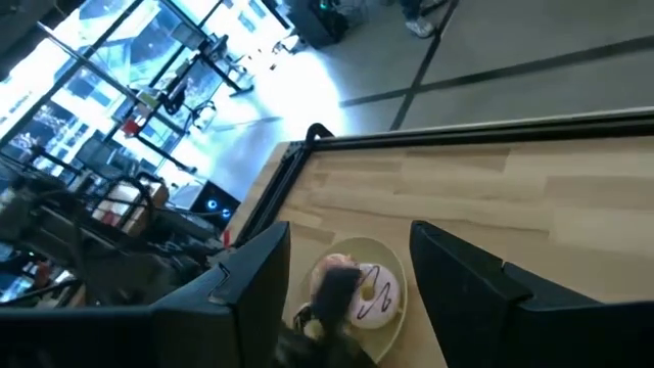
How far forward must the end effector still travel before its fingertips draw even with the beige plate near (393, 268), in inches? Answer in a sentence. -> To be level with the beige plate near (393, 268), the gripper must still advance 10.9 in.
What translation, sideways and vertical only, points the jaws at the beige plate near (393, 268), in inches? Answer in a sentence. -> Depth aside, aligning with the beige plate near (393, 268) needs a move of 3.1 in right and 8.1 in down.
